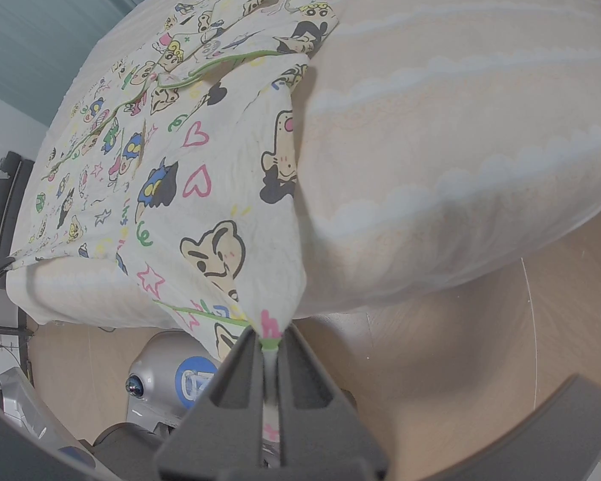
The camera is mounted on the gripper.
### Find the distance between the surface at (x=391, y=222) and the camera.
11.3 cm

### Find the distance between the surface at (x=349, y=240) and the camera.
11.9 cm

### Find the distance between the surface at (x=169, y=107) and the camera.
15.9 cm

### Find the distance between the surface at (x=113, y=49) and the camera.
36.7 cm

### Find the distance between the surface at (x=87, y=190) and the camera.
18.4 cm

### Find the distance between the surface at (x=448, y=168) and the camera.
10.5 cm

